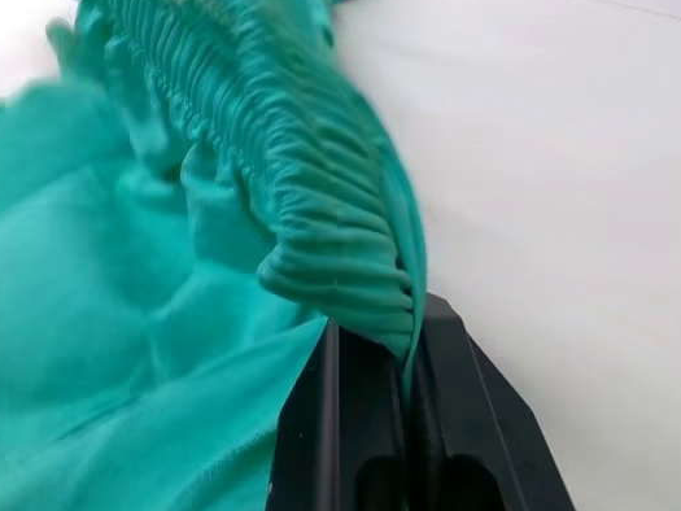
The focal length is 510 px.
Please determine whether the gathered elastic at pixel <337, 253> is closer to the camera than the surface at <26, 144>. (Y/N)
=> Y
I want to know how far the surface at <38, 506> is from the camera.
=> 0.096 meters
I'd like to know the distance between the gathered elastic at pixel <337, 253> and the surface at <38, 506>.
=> 0.081 meters
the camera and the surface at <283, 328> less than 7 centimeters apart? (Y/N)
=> N
